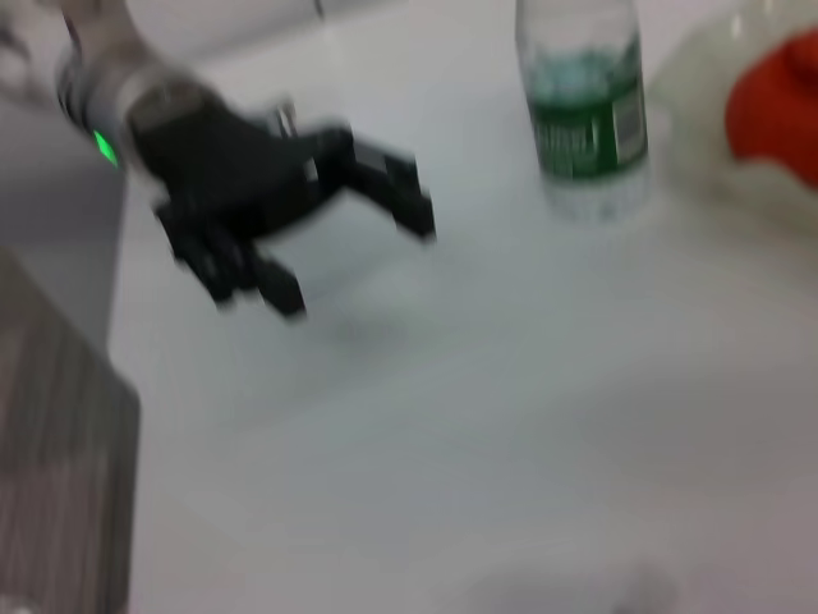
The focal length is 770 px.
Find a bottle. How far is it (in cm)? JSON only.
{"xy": [578, 45], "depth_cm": 36.5}
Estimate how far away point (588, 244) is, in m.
0.428
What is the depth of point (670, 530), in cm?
29.7
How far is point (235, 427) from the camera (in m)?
0.396
